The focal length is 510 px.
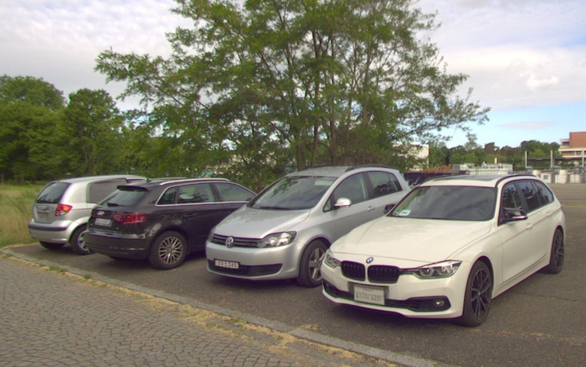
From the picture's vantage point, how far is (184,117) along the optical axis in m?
14.6

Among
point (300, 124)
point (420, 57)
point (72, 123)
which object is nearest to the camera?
point (300, 124)

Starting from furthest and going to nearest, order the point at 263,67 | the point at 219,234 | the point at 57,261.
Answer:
the point at 263,67, the point at 57,261, the point at 219,234

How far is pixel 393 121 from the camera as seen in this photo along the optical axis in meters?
17.8

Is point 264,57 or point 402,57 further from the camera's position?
point 402,57

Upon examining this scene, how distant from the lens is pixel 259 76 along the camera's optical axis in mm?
15111

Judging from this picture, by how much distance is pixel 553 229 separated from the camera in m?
6.73

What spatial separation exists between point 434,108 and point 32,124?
66.1 metres

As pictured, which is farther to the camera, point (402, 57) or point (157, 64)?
point (402, 57)

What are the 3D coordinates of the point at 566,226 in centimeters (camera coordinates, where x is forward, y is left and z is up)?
(722, -410, -64)

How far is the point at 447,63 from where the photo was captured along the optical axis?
18054 millimetres

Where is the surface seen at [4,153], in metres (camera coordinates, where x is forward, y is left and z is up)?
(71.44, 36.95, 3.84)

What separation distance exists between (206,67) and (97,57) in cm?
308

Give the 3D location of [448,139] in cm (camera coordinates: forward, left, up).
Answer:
(1648, -520, 142)

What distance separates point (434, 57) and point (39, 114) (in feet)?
217

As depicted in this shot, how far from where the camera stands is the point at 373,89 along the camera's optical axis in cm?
1531

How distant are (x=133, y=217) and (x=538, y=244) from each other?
5.98 meters

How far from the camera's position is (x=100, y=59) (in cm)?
1453

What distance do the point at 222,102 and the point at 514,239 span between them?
13.8 m

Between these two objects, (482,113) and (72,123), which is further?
(72,123)

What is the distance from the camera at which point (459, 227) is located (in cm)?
522

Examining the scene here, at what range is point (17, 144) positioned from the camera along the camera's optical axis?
229 feet

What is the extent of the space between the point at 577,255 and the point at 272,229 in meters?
5.18
